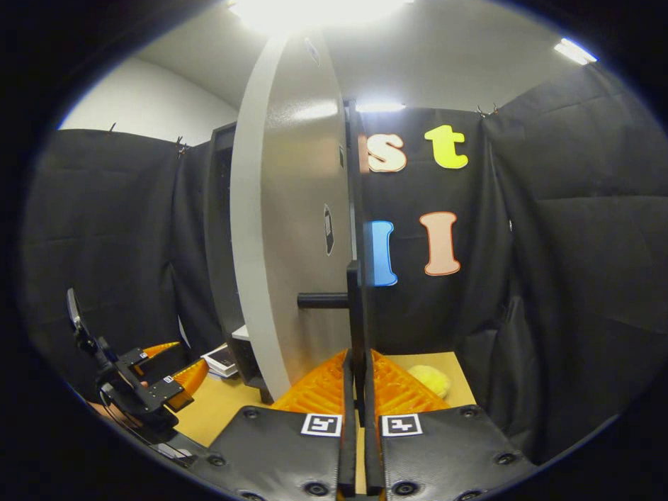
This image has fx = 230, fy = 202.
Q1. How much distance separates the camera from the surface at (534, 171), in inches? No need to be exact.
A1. 22 in

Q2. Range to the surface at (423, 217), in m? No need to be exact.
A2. 0.93 m

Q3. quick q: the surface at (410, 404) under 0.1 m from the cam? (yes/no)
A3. Yes

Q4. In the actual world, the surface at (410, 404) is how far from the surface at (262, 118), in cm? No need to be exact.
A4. 15 cm

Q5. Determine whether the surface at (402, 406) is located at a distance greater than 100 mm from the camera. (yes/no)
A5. No

